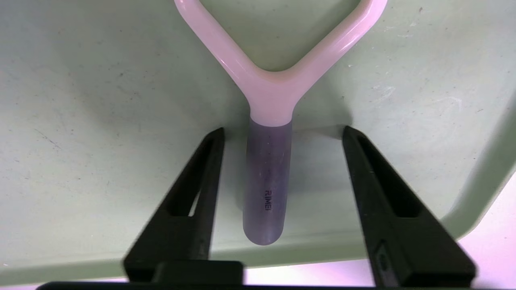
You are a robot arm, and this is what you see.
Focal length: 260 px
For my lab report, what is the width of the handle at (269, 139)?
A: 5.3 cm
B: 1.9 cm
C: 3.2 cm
B: 1.9 cm
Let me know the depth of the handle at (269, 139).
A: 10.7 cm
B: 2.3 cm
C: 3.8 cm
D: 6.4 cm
A: 10.7 cm
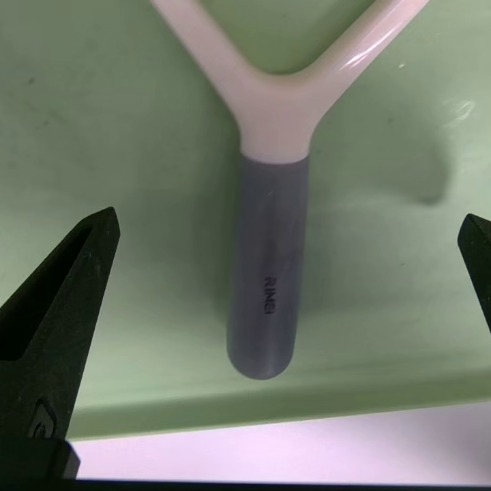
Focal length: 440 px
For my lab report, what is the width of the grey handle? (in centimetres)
1.9 cm
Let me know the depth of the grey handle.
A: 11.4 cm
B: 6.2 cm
A: 11.4 cm
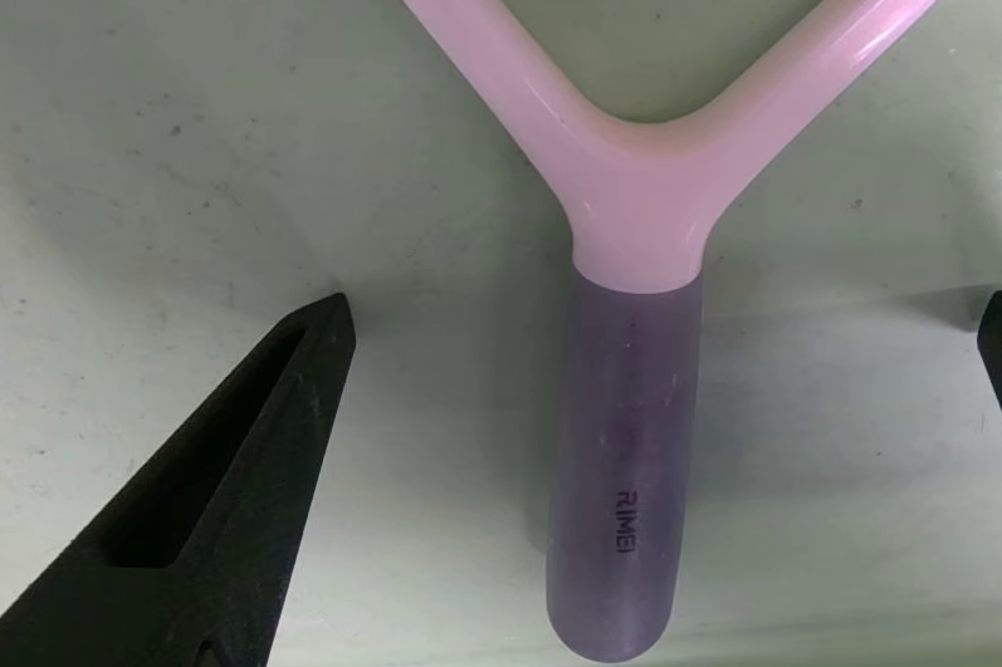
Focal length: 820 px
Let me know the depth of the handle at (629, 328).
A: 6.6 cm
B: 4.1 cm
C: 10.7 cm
C: 10.7 cm
